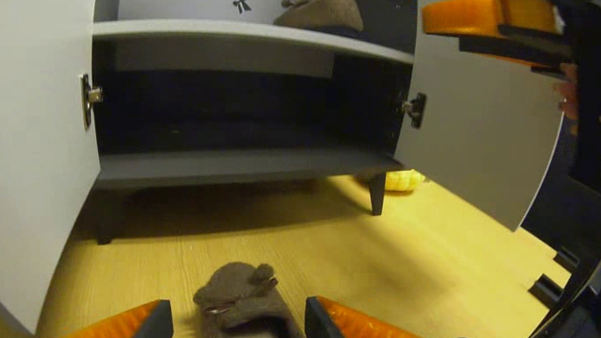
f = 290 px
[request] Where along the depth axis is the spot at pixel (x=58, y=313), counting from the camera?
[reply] About 19.0 cm.
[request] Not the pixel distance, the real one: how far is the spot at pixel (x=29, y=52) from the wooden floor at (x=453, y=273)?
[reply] About 58.2 cm.
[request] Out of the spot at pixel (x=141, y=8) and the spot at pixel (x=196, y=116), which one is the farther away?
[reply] The spot at pixel (x=196, y=116).
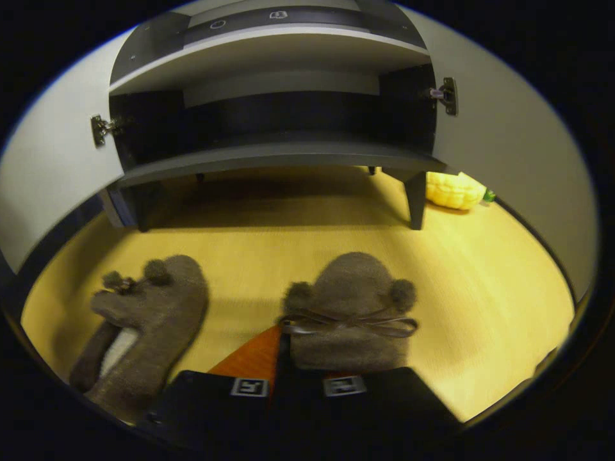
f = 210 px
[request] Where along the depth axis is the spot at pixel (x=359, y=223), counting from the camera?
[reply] About 31.9 cm.
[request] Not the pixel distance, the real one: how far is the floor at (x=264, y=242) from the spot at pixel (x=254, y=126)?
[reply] About 34.2 cm.
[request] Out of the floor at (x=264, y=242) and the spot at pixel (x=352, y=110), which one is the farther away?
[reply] The spot at pixel (x=352, y=110).
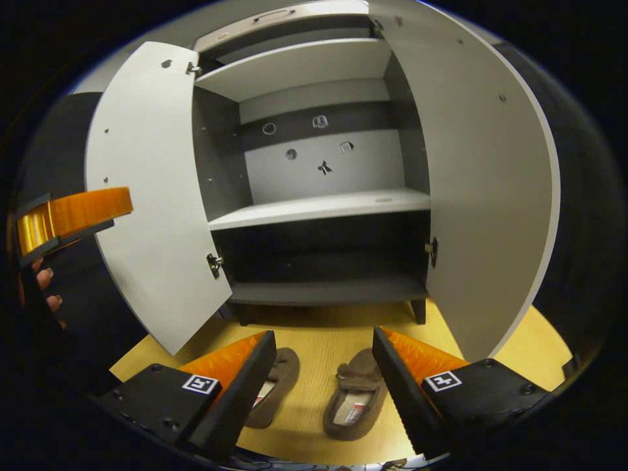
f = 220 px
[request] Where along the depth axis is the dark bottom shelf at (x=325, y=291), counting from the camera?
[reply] About 47.8 cm.
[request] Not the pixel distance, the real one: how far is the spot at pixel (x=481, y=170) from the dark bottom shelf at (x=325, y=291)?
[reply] About 42.2 cm.
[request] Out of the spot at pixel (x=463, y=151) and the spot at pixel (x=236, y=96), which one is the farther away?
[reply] The spot at pixel (x=236, y=96).
